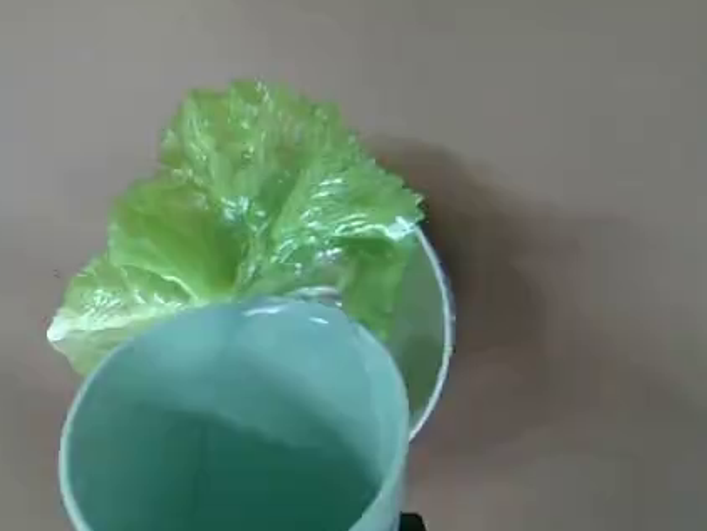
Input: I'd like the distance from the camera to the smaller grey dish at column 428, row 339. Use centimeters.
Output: 22.1 centimeters.
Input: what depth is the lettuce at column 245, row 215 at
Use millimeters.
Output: 240 millimeters.
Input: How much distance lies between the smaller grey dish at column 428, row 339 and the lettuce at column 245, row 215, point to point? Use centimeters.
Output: 8.1 centimeters.
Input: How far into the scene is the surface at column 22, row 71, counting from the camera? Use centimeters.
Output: 36.4 centimeters.
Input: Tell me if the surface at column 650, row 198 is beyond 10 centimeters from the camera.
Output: Yes.
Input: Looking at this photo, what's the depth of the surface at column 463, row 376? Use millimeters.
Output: 262 millimeters.
